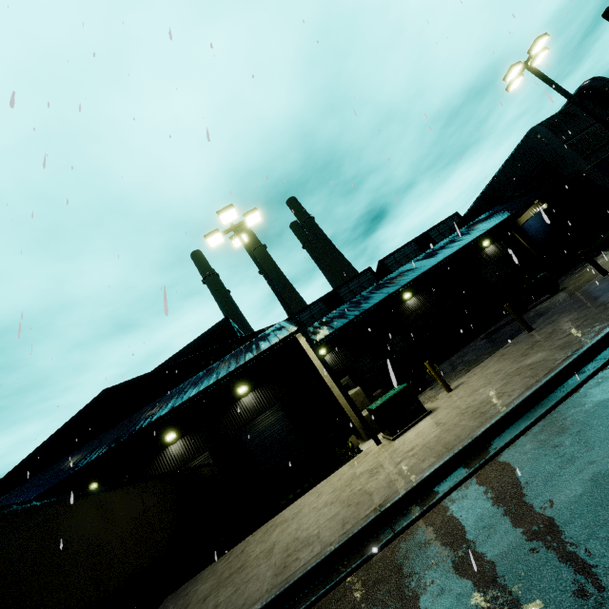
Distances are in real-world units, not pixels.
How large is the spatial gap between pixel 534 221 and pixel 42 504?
36.3m

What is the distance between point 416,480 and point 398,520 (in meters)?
0.74

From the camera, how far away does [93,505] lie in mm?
8797

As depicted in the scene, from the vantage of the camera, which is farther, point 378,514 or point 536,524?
point 378,514

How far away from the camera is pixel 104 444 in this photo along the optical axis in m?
14.6

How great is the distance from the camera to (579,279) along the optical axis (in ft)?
51.0

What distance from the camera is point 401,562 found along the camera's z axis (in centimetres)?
415

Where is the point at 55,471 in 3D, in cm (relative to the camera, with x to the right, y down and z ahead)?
(-1261, 846, 1543)

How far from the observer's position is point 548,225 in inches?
1058

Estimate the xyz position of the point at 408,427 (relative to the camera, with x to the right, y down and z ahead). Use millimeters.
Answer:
(3109, 3677, 9086)

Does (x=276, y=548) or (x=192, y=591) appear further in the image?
(x=192, y=591)

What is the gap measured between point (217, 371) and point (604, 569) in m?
15.3

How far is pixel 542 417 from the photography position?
5273 millimetres

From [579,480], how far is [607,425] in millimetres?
1099

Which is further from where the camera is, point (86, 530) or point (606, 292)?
point (606, 292)

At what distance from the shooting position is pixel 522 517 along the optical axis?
3.51m

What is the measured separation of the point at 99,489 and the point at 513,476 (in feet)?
36.0

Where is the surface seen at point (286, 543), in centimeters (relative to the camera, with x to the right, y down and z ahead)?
(-39, 536, 682)

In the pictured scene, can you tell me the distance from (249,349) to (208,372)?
2.96 metres

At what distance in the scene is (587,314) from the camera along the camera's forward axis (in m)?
8.23

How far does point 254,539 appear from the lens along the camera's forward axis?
8.94m

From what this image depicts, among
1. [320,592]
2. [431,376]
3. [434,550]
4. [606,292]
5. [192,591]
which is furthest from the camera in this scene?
[431,376]

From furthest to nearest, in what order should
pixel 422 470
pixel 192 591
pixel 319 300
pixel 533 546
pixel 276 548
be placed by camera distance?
1. pixel 319 300
2. pixel 192 591
3. pixel 276 548
4. pixel 422 470
5. pixel 533 546
